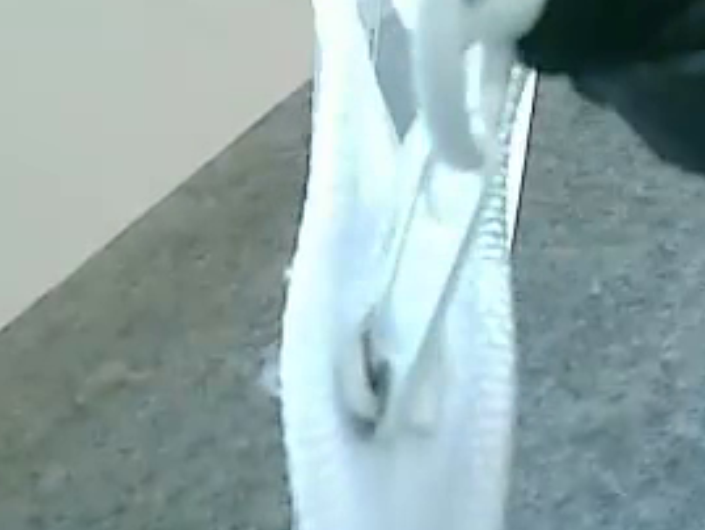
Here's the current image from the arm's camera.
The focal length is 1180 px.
<question>From this vantage point, how far off is the small metal slider at 368,376 in centimetres?</question>
<answer>The small metal slider at 368,376 sits 10.4 centimeters from the camera.</answer>
<question>How far is the spot at 208,103 from me, looking through this camera in centimetres?</question>
<answer>The camera is separated from the spot at 208,103 by 57.6 centimeters.</answer>
<question>The spot at 134,90 is less than 40 centimeters from camera, true?</question>
<answer>No.</answer>
<question>How far into the scene is the spot at 559,276, counting from the camera in centimetres?</question>
<answer>As far as I can tell, the spot at 559,276 is 36.2 centimeters from the camera.</answer>
<question>Tell me the distance between the spot at 134,90 and the spot at 77,122. Measure in centimetres.</question>
<answer>The distance of the spot at 134,90 from the spot at 77,122 is about 3.0 centimeters.</answer>
<question>In the actual world, the small metal slider at 368,376 is how far from the spot at 559,276 in centimetres?</question>
<answer>The small metal slider at 368,376 and the spot at 559,276 are 26.6 centimeters apart.</answer>
<question>Estimate the distance between the camera and the spot at 77,122. Measure in centimetres.</question>
<answer>From where the picture was taken, the spot at 77,122 is about 54.1 centimeters away.</answer>
<question>closer to camera: the spot at 383,381 or the spot at 58,308?</question>
<answer>In this photo, of the spot at 383,381 and the spot at 58,308, the one closer to the camera is the spot at 383,381.</answer>
